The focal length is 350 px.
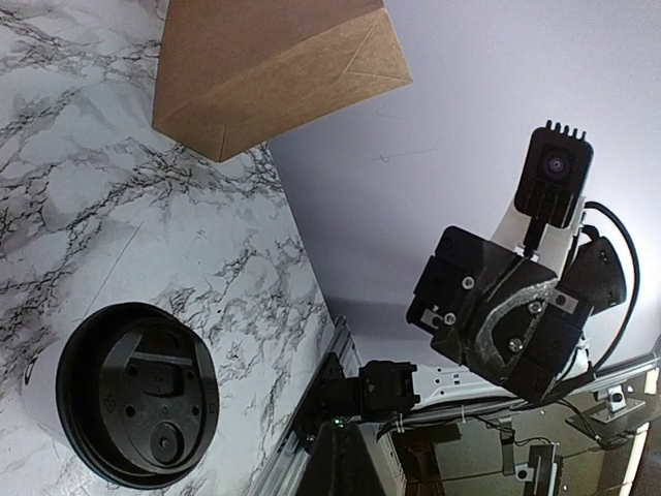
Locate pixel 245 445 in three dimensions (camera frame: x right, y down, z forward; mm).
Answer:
(-99, 206, 330)

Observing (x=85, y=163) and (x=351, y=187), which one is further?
(x=351, y=187)

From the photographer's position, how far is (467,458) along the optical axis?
273.5 cm

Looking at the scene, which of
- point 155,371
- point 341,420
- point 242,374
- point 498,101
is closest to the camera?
point 155,371

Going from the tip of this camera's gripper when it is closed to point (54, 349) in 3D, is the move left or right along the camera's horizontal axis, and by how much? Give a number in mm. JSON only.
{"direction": "left", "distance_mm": 189}

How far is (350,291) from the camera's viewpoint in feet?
2.269

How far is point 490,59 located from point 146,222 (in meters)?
0.585

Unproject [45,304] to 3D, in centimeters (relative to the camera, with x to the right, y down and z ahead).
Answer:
(-19.9, 3.4, 18.0)

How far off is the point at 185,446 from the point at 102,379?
0.167ft

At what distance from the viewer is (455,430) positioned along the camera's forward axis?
8.753ft

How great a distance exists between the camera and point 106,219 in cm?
24.8

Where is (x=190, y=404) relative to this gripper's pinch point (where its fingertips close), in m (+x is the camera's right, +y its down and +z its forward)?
(-0.068, 0.016, 0.048)

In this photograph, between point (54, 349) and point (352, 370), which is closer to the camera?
point (54, 349)

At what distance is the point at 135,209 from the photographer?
281 mm

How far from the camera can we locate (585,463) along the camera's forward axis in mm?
2394

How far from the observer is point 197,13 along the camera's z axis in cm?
32.9

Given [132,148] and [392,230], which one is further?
[392,230]

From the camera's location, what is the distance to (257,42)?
27.7 centimetres

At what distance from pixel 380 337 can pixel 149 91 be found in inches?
23.69

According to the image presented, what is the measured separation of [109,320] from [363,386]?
1.352 feet

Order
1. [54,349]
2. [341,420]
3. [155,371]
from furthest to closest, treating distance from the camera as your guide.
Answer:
[341,420]
[54,349]
[155,371]

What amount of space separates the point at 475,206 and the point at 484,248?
462 millimetres

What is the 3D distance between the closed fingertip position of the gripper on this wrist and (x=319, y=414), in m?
0.429

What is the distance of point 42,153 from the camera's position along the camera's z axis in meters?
0.194

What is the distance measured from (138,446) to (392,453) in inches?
32.70

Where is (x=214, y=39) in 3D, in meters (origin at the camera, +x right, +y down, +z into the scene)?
(-0.129, -0.225, 0.304)

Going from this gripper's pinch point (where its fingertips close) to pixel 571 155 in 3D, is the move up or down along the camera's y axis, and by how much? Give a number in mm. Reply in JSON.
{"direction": "up", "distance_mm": 105}
